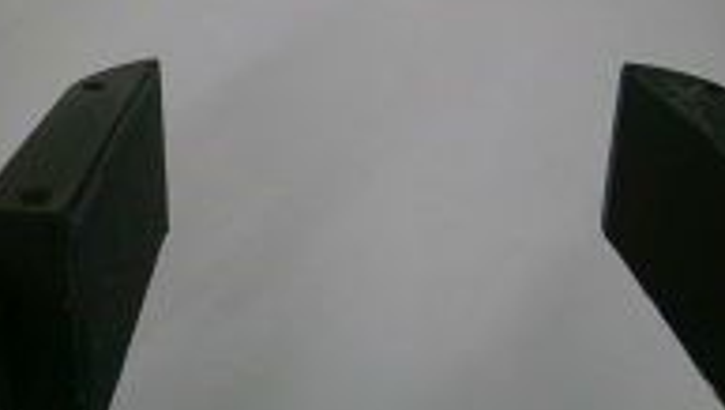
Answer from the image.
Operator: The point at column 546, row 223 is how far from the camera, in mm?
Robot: Estimated at 177 millimeters.
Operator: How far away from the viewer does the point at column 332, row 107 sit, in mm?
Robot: It's about 172 millimeters away.
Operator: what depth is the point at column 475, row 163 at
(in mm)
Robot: About 177 millimeters.
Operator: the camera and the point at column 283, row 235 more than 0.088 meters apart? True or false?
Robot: true
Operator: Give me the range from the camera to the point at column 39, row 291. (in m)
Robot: It's roughly 0.070 meters from the lens.
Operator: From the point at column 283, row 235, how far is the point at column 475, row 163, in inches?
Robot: About 1.8 inches, straight-line.
